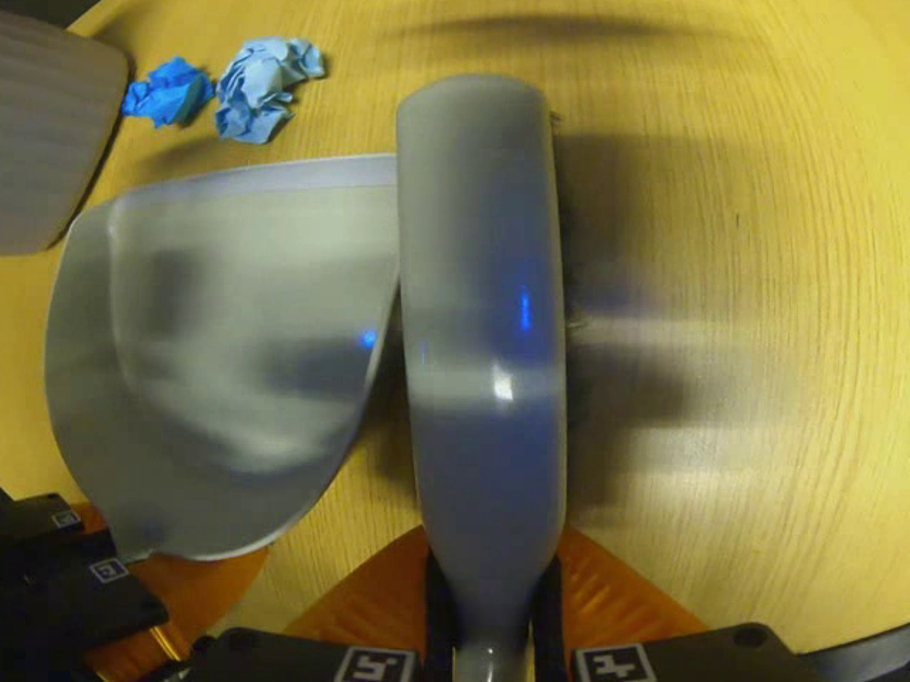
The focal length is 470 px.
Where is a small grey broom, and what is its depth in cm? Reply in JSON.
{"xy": [479, 342], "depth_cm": 9.0}
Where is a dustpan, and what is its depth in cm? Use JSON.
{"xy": [210, 358], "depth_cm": 19.0}
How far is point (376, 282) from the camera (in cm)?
16.1
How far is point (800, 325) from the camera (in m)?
0.124
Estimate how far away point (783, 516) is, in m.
0.139
